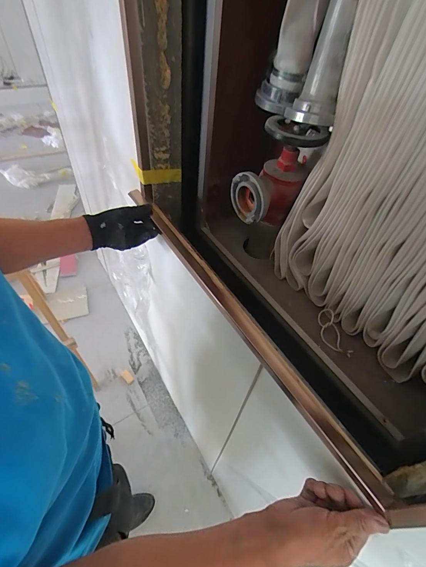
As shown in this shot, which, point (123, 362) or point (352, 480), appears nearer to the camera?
point (352, 480)

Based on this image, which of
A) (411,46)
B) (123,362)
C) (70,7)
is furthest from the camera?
(123,362)

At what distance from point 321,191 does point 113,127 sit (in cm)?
47.1

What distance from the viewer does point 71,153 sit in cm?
127.8

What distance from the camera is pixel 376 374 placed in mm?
535

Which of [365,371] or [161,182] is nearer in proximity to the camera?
[365,371]

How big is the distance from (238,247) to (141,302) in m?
0.448

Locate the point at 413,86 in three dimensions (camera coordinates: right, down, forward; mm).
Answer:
(258, -254, 369)

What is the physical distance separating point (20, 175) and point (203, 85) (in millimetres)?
2278

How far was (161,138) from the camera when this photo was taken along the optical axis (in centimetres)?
57.6

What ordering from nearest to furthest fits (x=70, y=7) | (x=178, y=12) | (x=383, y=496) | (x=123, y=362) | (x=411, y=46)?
(x=383, y=496), (x=411, y=46), (x=178, y=12), (x=70, y=7), (x=123, y=362)

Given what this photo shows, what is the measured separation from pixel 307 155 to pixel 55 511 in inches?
28.00

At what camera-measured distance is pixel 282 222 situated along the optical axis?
0.636 m

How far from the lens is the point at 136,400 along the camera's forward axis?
4.398 ft

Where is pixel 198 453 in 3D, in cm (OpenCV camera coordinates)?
(-6.2, 71.5, 120.0)

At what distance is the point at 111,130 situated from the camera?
26.02 inches

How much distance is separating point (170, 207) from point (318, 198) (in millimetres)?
348

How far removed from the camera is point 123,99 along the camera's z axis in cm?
53.7

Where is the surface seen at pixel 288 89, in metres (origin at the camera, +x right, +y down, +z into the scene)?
(0.147, -0.377, 0.554)

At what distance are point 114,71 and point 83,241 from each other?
1.031 feet

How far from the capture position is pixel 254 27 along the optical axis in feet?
1.696

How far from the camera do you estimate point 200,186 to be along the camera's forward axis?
2.295 feet

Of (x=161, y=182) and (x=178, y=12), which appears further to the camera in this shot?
(x=161, y=182)
